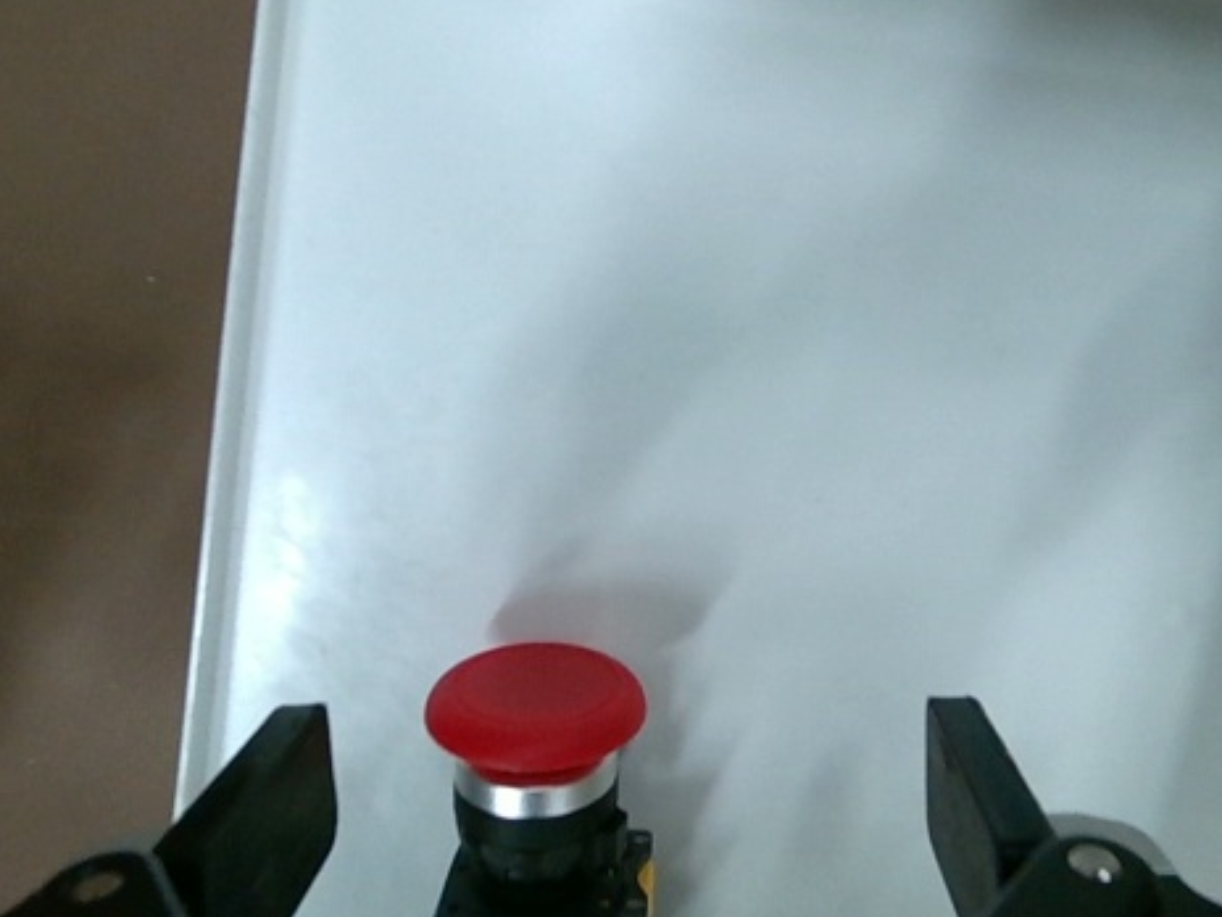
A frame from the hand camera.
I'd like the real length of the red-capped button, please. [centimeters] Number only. 4.1
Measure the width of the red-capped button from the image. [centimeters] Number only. 2.8
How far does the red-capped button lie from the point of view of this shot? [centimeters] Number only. 18.8
